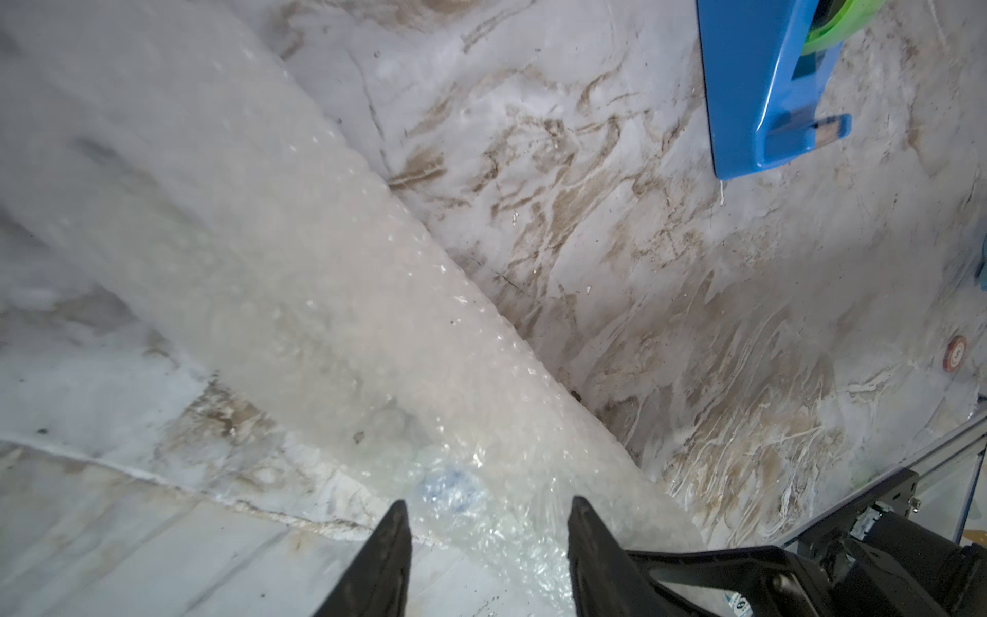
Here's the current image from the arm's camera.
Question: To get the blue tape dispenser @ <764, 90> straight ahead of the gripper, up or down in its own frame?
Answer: up

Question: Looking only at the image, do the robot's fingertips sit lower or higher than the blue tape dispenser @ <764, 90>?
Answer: lower

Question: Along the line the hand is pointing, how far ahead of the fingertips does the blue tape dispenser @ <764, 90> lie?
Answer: 5.7 inches

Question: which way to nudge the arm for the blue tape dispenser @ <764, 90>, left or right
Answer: right

